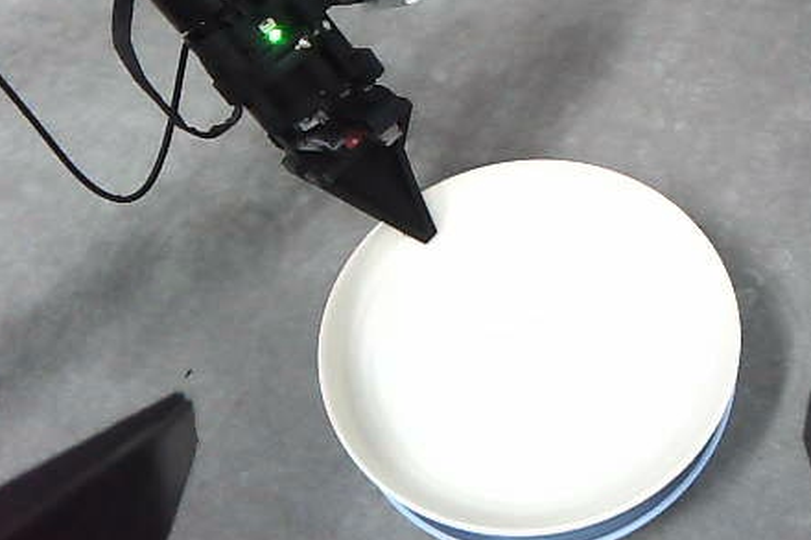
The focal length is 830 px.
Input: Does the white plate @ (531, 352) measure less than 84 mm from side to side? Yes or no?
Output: No.
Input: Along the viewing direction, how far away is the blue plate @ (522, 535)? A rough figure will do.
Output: Around 359 mm.
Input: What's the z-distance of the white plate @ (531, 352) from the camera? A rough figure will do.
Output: Around 428 mm.
